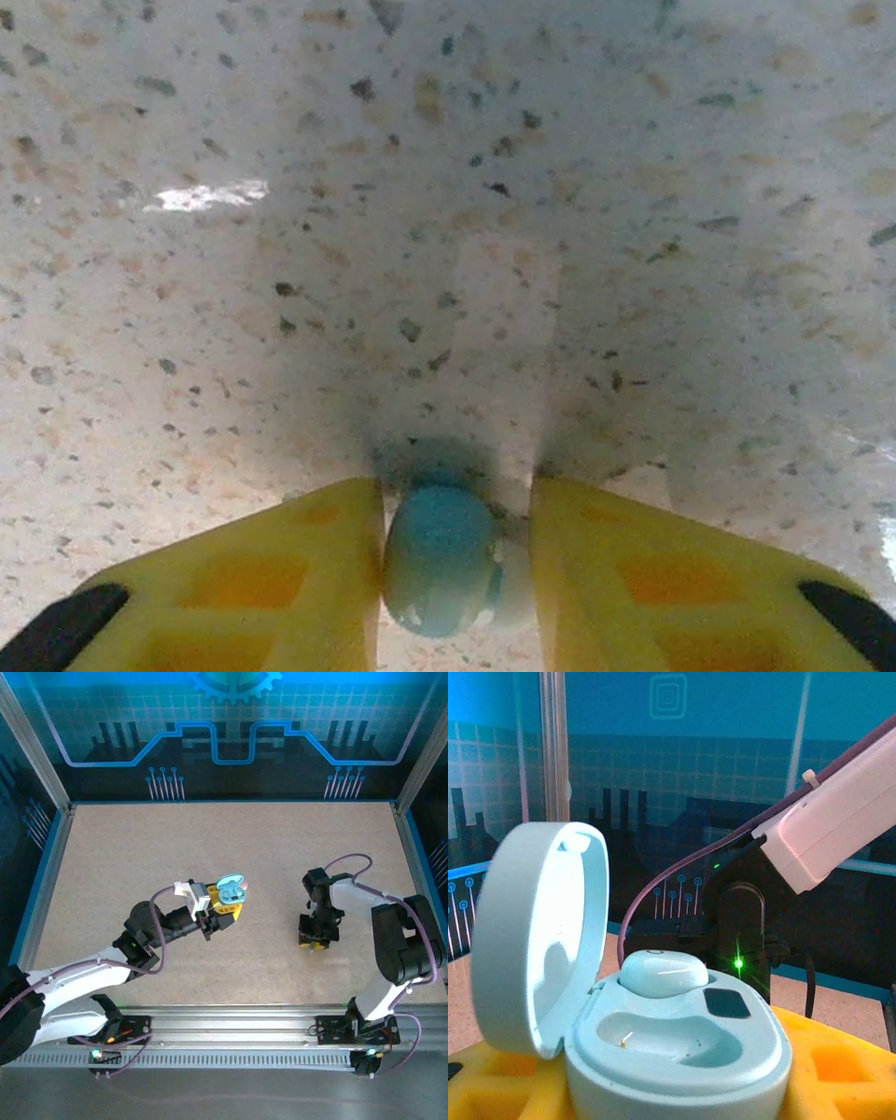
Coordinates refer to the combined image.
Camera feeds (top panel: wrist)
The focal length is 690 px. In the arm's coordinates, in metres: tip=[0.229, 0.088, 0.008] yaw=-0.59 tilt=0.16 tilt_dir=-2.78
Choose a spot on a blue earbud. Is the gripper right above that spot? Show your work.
Blue earbud: at (441, 559)
Spot straight below the gripper: (456, 513)
Error right in the picture ≈ -0.001 m
Error up in the picture ≈ 0.005 m, after correcting for the viewing angle (in raw pixels, the point is below the landing spot)
Picture right, in the arm's axes = (cos(yaw), sin(yaw)) = (cos(-0.59), sin(-0.59)) = (0.831, -0.556)
Picture up, in the arm's axes = (-sin(yaw), cos(yaw)) = (0.556, 0.831)
Move = error right * picture right + error up * picture up = -0.001 * (0.831, -0.556) + 0.005 * (0.556, 0.831) = (0.002, 0.005) m
Target = tip + move = (0.229, 0.088) + (0.002, 0.005) = (0.231, 0.093) m
Length of the move = sqrt(0.002^2 + 0.005^2) = 0.005 m
Lined up (within 0.02 m)? 0.005 < 0.02, so yes
